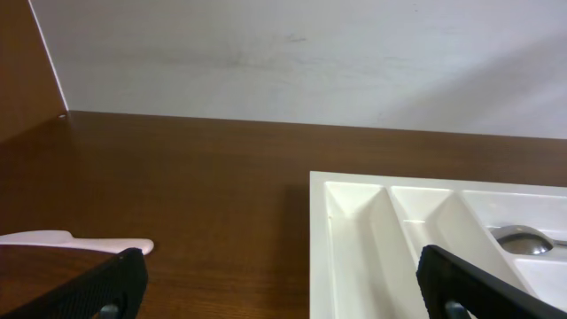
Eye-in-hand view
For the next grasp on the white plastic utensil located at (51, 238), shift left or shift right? left
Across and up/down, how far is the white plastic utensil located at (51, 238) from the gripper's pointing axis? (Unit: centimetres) 26.2 to the left; 14.8 down
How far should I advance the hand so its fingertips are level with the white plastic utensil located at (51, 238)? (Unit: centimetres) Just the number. 17.7
